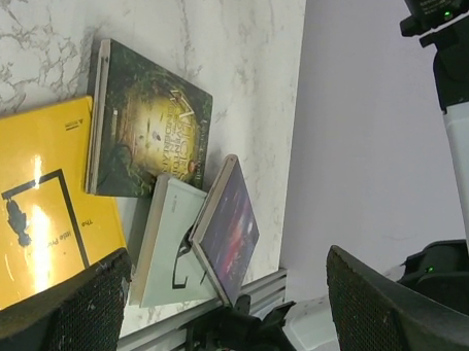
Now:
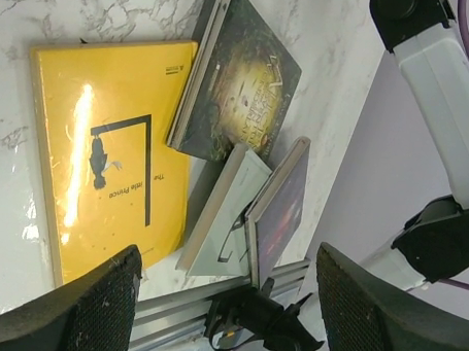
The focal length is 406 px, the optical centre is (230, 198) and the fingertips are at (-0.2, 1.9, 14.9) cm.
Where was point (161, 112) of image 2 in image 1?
[71, 165]
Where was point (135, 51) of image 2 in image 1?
[31, 117]
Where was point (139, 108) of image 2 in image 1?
[47, 165]
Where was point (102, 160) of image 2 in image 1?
[21, 219]
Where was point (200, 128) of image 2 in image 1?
[113, 170]
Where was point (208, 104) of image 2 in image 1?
[116, 147]
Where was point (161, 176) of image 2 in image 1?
[89, 221]
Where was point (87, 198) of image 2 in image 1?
[15, 256]
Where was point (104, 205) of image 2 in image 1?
[35, 259]
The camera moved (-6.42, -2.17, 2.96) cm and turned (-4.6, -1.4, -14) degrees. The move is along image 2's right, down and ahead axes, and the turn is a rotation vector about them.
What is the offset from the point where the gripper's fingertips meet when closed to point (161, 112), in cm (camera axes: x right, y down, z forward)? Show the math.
Match in image 1: (71, 165)
Lens distortion: small
Corrected for the turn = (71, 165) rotated by (4.6, 1.4, 14) degrees = (97, 96)
Shift in x = 97 - 161 = -64 px
Pixels from centre = 97 - 230 = -133 px
Depth = (focal length * move right - pixels from centre * move ahead) / shift = (406 * (-6.42) - (-133) * 2.96) / (-64) = (-2606.52 - (-393.68)) / (-64) = -2212.84 / (-64) = 34.6 cm
Right of the camera = (x - centre x) * depth / focal length = (161 - 230) * 34.6 / 406 = -5.9 cm
Down from the camera = (y - centre y) * depth / focal length = (112 - 198) * 34.6 / 406 = -7.3 cm
From the fingertips = (right, down, depth) - fingertips = (-5.9, -7.3, 34.6) - (-0.2, 1.9, 14.9) = (-5.7, -9.2, 19.7) cm
Is that point where the fingertips would close? no
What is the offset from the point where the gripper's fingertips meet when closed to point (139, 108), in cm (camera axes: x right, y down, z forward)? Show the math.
Match in image 1: (47, 165)
Lens distortion: small
Corrected for the turn = (47, 165) rotated by (4.6, 1.4, 14) degrees = (74, 90)
Shift in x = 74 - 139 = -65 px
Pixels from centre = 74 - 230 = -156 px
Depth = (focal length * move right - pixels from centre * move ahead) / shift = (406 * (-6.42) - (-156) * 2.96) / (-65) = (-2606.52 - (-461.76)) / (-65) = -2144.76 / (-65) = 33.0 cm
Right of the camera = (x - centre x) * depth / focal length = (139 - 230) * 33.0 / 406 = -7.4 cm
Down from the camera = (y - centre y) * depth / focal length = (108 - 198) * 33.0 / 406 = -7.3 cm
From the fingertips = (right, down, depth) - fingertips = (-7.4, -7.3, 33.0) - (-0.2, 1.9, 14.9) = (-7.2, -9.2, 18.1) cm
Is that point where the fingertips would close? no
